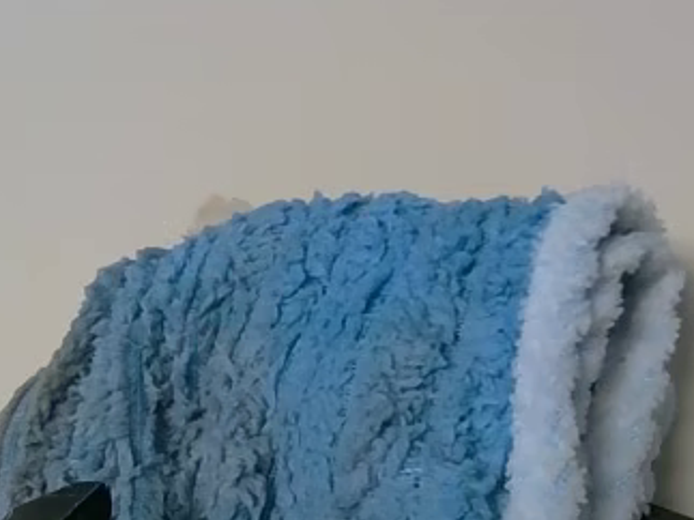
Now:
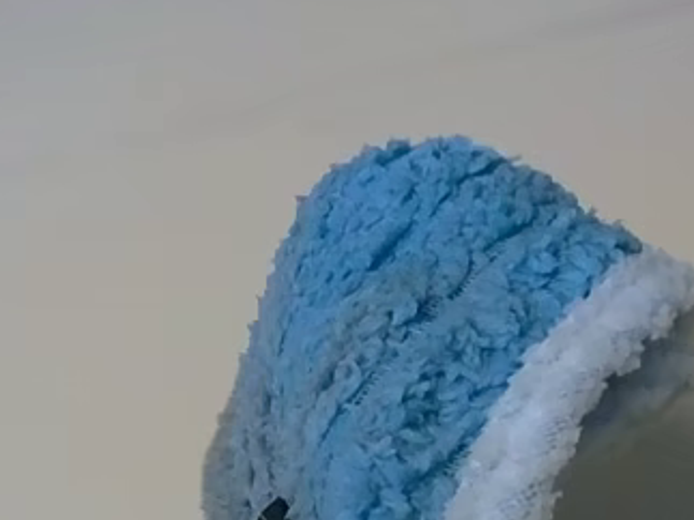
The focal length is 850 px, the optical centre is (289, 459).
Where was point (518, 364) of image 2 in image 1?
moved
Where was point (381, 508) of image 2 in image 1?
moved
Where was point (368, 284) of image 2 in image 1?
moved
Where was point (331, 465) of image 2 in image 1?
moved
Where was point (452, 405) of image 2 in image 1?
moved
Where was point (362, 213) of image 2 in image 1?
moved
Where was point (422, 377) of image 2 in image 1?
moved
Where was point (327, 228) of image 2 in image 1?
moved
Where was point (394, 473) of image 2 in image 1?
moved
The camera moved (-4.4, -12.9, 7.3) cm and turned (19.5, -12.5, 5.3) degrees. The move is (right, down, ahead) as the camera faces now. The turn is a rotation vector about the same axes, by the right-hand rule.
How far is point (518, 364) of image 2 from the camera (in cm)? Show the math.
Same point in image 1: it moved, so can't triangulate
Estimated depth ≈ 8.6 cm
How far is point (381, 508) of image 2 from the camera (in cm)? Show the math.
Same point in image 1: it moved, so can't triangulate
Estimated depth ≈ 8.7 cm
